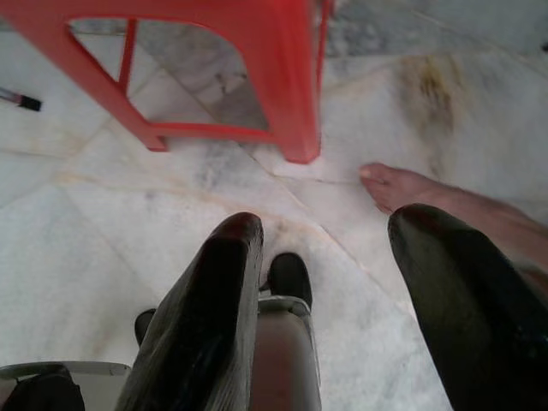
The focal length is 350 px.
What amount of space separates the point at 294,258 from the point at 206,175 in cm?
22.9

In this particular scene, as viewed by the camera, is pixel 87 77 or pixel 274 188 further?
pixel 274 188

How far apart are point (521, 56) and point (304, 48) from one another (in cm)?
55.7

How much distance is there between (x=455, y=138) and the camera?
2.107 feet

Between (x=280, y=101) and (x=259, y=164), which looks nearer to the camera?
(x=280, y=101)

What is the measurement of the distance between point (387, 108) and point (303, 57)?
372 millimetres

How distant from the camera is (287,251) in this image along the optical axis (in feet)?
2.113

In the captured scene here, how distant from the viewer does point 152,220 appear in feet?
2.186

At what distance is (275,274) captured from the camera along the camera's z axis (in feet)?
2.029

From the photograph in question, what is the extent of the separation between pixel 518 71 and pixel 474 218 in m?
0.380

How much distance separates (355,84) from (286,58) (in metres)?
0.385

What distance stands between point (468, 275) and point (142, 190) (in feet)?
2.217

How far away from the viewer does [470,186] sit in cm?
63.4

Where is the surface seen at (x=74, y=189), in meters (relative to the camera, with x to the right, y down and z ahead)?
(-0.396, -0.028, 0.680)

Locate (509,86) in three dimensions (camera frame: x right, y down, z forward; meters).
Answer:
(0.437, -0.218, 0.643)

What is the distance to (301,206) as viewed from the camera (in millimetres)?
647

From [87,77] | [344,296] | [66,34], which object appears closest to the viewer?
[66,34]

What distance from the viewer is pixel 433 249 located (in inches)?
2.98

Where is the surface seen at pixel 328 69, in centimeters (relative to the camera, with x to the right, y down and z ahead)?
(10.1, -25.6, 66.1)

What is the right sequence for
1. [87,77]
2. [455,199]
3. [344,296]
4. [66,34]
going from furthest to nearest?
[344,296], [455,199], [87,77], [66,34]

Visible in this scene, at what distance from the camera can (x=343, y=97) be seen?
656 millimetres

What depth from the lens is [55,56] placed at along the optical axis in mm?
354
